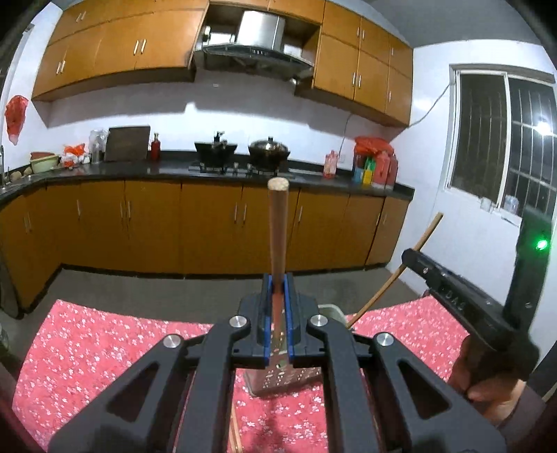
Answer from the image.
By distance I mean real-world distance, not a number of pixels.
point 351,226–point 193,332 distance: 1.51 metres
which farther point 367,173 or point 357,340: point 367,173
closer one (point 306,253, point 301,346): point 301,346
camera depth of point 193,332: 0.36 metres
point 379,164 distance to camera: 1.77 metres
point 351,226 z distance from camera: 1.65 metres
